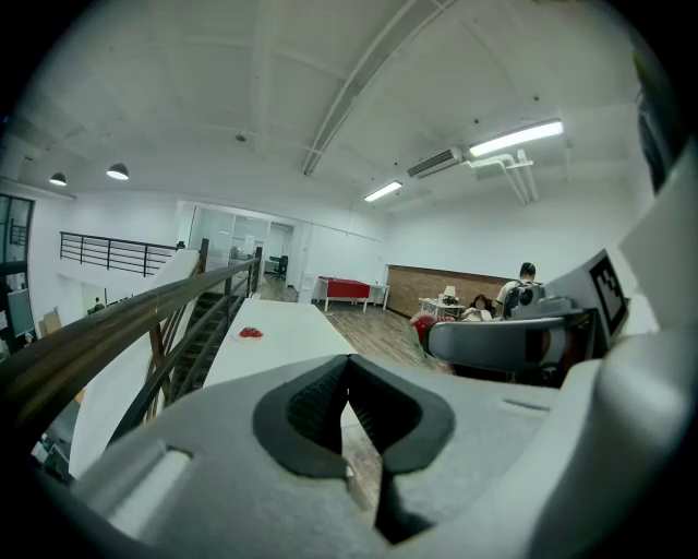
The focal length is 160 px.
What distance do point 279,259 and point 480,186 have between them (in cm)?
775.6

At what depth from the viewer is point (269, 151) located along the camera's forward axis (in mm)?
3181

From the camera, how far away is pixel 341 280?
15.180ft

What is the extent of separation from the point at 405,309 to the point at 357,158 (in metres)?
4.04

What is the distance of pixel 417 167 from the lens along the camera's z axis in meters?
2.21

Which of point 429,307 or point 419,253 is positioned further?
point 419,253

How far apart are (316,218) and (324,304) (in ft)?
7.63

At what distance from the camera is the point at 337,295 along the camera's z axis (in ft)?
12.94

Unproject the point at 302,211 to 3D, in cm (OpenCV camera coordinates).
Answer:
(-121.1, -172.3, 407.8)

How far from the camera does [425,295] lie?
399.9cm

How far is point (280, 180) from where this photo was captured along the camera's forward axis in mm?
3700

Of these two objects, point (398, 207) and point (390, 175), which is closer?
point (390, 175)

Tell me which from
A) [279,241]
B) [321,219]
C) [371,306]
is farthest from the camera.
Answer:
[279,241]

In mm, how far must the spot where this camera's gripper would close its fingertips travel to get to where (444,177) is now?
3120

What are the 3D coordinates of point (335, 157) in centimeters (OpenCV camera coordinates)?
(-29.9, -266.2, 321.0)

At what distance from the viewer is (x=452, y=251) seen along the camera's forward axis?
3398mm

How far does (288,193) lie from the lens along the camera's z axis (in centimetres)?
385.0

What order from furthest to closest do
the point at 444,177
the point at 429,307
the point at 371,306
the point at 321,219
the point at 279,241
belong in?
the point at 279,241
the point at 371,306
the point at 321,219
the point at 429,307
the point at 444,177

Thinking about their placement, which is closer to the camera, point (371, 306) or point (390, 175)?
point (390, 175)

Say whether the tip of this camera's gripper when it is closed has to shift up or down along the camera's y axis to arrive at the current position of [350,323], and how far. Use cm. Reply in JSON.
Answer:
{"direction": "down", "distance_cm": 93.6}

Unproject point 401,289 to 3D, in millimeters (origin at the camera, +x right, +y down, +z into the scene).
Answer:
(1578, 390, 4752)

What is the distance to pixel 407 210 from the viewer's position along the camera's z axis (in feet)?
15.32

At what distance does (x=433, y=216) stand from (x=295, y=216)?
3584mm

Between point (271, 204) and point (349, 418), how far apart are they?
4.44 m

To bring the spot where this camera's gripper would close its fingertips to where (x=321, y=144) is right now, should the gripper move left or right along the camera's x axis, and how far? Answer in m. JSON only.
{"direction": "left", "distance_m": 0.564}

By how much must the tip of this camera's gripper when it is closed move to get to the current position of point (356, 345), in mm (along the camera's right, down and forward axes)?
(107, 1029, 2363)

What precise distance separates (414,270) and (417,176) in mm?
2592
